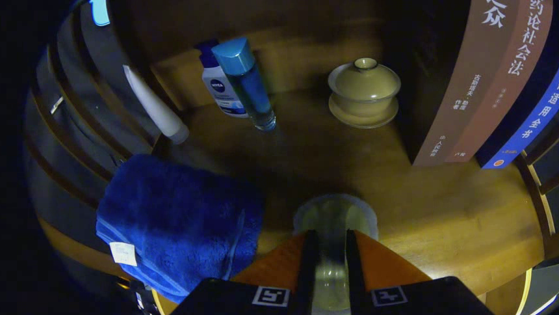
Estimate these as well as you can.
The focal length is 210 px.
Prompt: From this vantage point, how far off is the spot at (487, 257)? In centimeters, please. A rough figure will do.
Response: 11 centimeters

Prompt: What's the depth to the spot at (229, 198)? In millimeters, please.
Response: 178 millimeters

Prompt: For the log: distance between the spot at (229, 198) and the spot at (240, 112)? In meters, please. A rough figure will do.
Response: 0.17 meters

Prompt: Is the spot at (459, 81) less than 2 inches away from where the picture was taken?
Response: no

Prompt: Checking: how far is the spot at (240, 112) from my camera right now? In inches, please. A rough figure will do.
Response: 12 inches

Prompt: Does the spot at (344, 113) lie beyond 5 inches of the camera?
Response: yes

